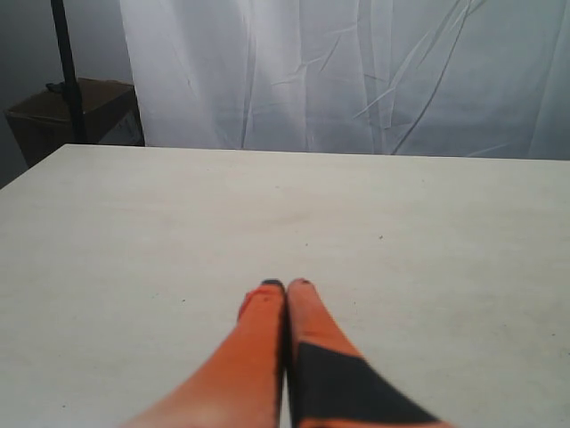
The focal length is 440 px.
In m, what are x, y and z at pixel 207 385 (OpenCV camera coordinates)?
(-0.012, 0.030, 0.069)

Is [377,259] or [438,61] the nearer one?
[377,259]

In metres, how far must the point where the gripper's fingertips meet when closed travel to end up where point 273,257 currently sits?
0.34

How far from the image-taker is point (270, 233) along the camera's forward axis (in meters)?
0.50

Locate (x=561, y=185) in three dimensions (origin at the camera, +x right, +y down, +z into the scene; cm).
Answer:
(37.8, -1.3, 60.2)

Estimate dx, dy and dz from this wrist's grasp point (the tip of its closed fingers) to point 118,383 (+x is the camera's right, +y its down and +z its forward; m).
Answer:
(-0.124, 0.108, 0.208)

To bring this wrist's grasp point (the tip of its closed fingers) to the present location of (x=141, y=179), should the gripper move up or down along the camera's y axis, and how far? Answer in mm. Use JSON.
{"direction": "up", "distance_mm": 52}

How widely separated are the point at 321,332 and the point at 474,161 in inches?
25.44

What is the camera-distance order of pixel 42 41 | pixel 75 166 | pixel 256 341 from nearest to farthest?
pixel 256 341
pixel 75 166
pixel 42 41

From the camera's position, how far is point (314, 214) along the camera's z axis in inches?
21.04

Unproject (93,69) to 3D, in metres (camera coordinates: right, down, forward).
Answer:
(-0.431, -0.283, 1.006)

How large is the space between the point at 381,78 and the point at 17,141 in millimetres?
734

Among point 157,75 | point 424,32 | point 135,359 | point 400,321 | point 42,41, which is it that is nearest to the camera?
point 135,359

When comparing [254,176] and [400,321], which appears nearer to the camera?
[400,321]

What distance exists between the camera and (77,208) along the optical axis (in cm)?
54.8

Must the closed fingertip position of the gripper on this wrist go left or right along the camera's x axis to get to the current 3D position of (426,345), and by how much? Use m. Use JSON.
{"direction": "right", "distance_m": 0.115}

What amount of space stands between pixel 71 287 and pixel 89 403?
0.448 ft

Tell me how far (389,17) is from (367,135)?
208mm

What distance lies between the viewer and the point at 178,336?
36.7 centimetres

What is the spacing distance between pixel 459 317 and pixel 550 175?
0.36m

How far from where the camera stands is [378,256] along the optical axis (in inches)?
18.16

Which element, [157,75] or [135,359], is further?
[157,75]

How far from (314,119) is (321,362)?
765mm

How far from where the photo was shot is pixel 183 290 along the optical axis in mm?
415

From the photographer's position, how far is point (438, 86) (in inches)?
30.35

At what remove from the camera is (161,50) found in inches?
30.17

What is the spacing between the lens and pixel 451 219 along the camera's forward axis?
0.52 m
